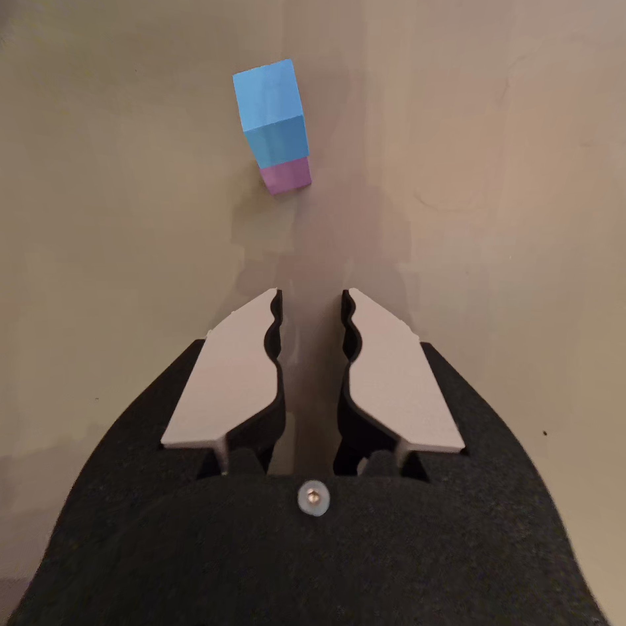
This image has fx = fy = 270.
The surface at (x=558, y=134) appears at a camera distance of 14.2 centimetres.
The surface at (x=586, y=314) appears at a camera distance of 13.3 centimetres.
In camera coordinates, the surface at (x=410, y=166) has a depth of 14.9 centimetres.
